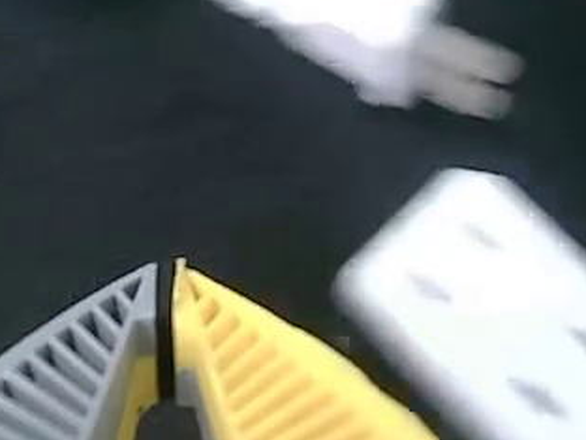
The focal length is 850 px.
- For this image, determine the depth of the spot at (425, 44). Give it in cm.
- Roughly 14.4cm
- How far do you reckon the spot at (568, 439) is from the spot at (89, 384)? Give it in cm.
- Roughly 7.2cm
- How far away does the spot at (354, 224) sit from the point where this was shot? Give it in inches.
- Roughly 6.2in
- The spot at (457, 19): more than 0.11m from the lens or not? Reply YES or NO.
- YES
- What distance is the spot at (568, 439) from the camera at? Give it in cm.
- Roughly 13.2cm
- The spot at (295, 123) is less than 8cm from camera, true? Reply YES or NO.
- NO
